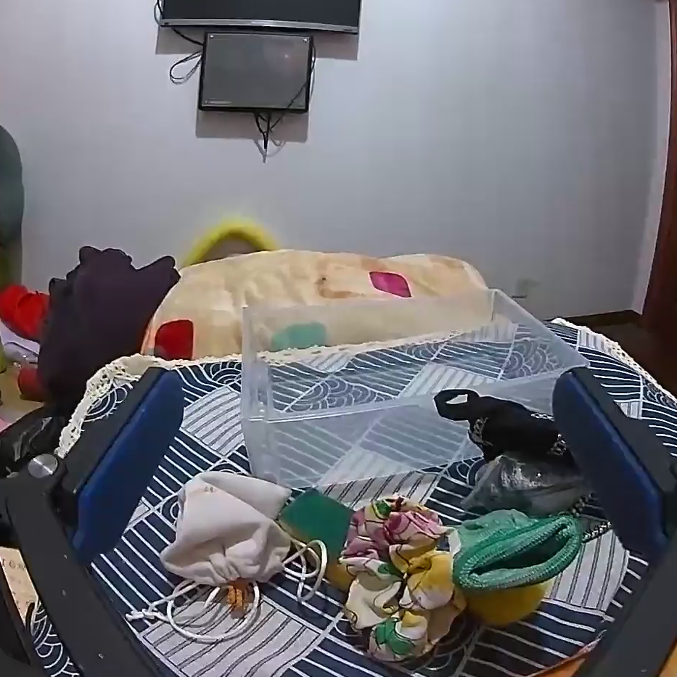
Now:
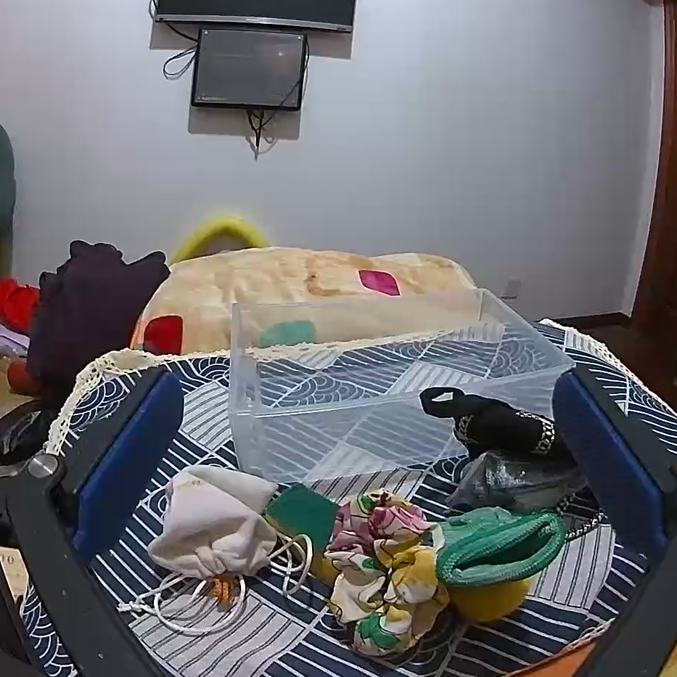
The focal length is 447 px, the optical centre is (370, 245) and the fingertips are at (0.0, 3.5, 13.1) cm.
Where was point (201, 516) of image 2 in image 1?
[214, 523]
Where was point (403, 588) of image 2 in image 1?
[418, 593]
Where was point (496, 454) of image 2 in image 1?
[511, 456]
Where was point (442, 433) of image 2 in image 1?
[457, 435]
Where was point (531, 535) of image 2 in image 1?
[548, 538]
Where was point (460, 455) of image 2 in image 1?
[475, 457]
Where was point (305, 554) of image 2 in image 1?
[319, 559]
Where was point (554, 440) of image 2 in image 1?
[566, 441]
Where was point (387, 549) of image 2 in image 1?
[402, 554]
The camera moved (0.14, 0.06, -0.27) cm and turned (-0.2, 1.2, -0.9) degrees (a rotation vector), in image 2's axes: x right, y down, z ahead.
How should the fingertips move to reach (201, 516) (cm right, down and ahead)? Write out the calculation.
Same point in image 1: (214, 523)
Lens distortion: too large to triangulate
Estimated depth ≈ 19.2 cm
Right of the camera ≈ -8.9 cm
Down from the camera ≈ 14.4 cm
Offset = (right, down, depth) - fingertips = (-8.9, 14.4, 19.2) - (0.0, 3.5, 13.1) = (-8.9, 10.9, 6.1) cm
Between the fingers? no
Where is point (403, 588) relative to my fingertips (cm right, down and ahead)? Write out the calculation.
Same point in image 1: (418, 593)
Lens distortion: too large to triangulate
Estimated depth ≈ 15.3 cm
Right of the camera ≈ 1.4 cm
Down from the camera ≈ 15.0 cm
Offset = (right, down, depth) - fingertips = (1.4, 15.0, 15.3) - (0.0, 3.5, 13.1) = (1.4, 11.5, 2.2) cm
Between the fingers? no
